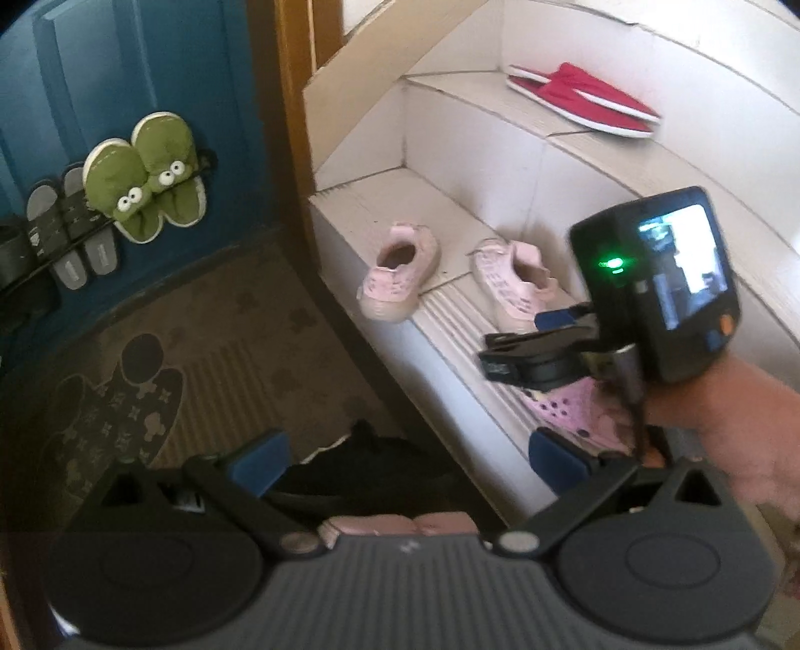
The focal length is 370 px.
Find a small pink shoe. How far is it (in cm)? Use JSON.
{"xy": [387, 294], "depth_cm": 38.7}
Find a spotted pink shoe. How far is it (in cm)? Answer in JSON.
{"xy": [570, 407], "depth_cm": 31.1}
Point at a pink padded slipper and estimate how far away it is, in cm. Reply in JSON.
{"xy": [556, 95], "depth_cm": 38.3}
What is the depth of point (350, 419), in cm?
53.2
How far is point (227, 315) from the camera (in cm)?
64.7
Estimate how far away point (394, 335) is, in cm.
49.8
